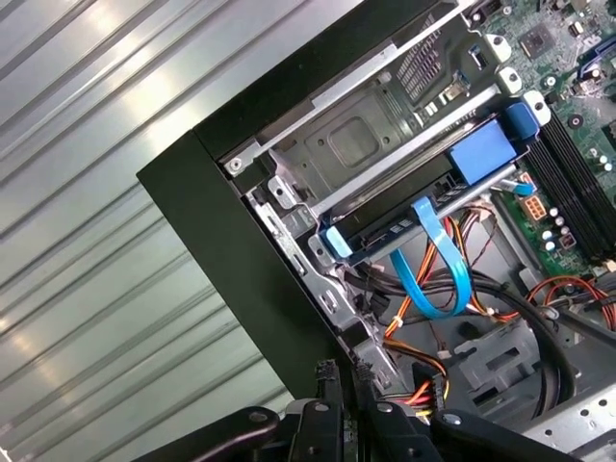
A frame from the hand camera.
Q1. How far does the spot at (275, 304) lie from the point of view of this shot (mm)? A rough figure will do. Digits only.
A1. 185

Q2. What's the distance from my viewpoint to the spot at (110, 233) (mm)? A rough figure will do. Digits only.
A2. 370

Q3. How far is the spot at (115, 173) from where the picture was taken (mm)? A rough figure will do. Digits only.
A3. 362

Q4. How do the spot at (115, 379) and the spot at (375, 300) compare, which is closer to the camera?
A4. spot at (375, 300)

